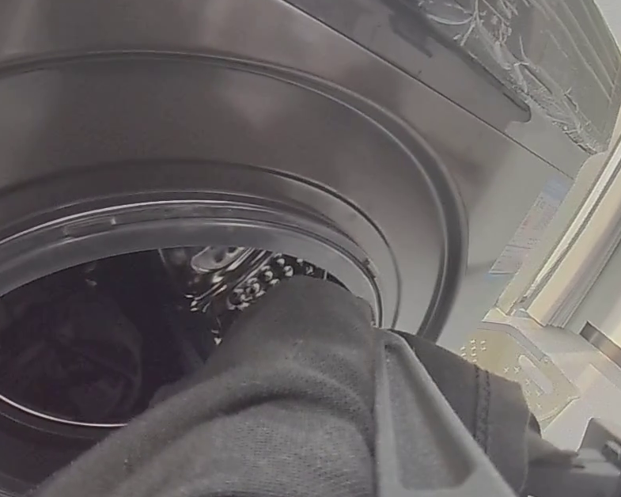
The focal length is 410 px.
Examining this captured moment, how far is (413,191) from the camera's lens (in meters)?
0.231

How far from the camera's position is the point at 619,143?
165.7 centimetres

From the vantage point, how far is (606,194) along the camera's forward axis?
1.795m

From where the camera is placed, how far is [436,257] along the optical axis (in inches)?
11.45

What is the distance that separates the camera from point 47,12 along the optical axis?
0.321 feet

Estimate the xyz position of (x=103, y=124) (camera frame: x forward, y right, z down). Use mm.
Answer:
(135, -75, -40)

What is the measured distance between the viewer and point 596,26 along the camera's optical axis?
0.224m

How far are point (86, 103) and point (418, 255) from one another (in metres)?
0.222

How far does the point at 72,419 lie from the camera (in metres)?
0.343

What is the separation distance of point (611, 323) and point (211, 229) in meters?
2.583

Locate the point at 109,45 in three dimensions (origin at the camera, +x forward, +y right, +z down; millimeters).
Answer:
(113, -66, -60)

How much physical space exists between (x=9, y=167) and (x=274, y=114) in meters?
0.105

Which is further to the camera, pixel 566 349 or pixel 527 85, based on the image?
pixel 566 349

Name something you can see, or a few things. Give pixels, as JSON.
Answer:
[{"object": "cloth", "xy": [255, 430]}]

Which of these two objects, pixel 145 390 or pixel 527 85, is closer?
pixel 527 85

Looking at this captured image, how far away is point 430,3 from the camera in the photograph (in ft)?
0.468

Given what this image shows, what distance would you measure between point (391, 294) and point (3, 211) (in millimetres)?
241

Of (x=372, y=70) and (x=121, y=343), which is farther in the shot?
(x=121, y=343)
